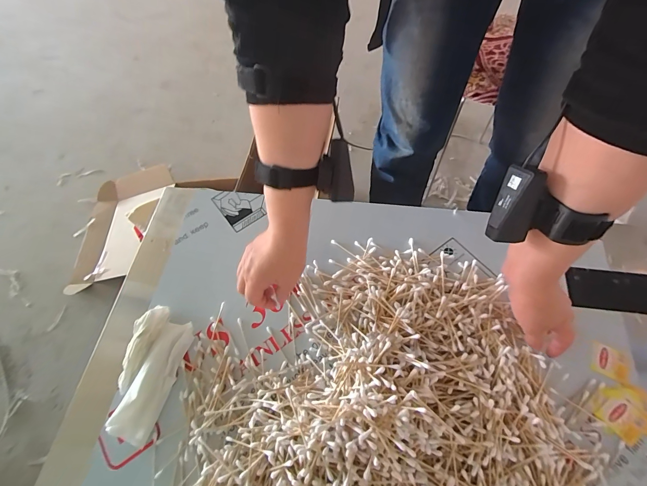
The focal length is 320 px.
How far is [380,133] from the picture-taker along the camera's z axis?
628 millimetres

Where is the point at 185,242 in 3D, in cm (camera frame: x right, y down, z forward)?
(-23.0, -0.1, 53.7)

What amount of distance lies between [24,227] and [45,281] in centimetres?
23.3

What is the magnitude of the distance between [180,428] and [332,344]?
8.65 inches

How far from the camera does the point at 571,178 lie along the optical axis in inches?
10.68

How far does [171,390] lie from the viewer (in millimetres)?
432

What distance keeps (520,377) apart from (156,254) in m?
0.55

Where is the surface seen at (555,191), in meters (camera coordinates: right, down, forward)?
(0.205, -0.046, 0.287)

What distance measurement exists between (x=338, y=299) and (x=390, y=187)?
0.986 feet

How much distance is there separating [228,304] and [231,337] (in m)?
0.05

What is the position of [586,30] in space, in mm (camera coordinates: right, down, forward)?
(324, -262, 399)

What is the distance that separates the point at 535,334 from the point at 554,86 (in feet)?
1.17

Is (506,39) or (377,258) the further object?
(506,39)

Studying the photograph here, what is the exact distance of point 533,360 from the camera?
15.95 inches

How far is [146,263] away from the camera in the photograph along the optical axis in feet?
1.71

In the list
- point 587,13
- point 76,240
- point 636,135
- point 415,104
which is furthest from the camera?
point 76,240

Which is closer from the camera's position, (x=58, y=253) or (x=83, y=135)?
(x=58, y=253)

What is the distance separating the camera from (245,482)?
36.0 cm

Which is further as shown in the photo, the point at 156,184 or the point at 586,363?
the point at 156,184

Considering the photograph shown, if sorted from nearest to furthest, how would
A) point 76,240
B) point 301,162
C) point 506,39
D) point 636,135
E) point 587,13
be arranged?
point 636,135 < point 301,162 < point 587,13 < point 506,39 < point 76,240

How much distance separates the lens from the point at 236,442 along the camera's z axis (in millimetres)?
387

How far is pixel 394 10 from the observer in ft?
1.45

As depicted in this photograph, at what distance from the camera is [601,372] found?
0.41 metres
